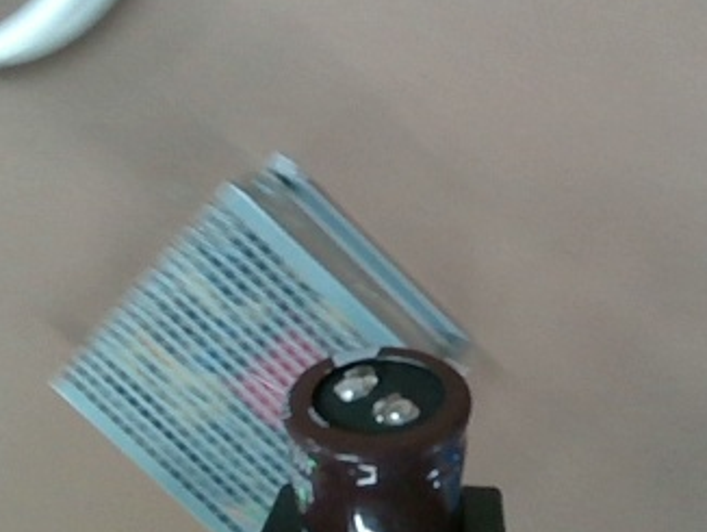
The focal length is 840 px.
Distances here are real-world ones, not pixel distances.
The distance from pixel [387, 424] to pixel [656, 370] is 20.4 cm.
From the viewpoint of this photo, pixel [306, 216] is 30.4 cm away.
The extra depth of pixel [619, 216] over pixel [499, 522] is 14.8 cm.
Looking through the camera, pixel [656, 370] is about 30.6 cm away.
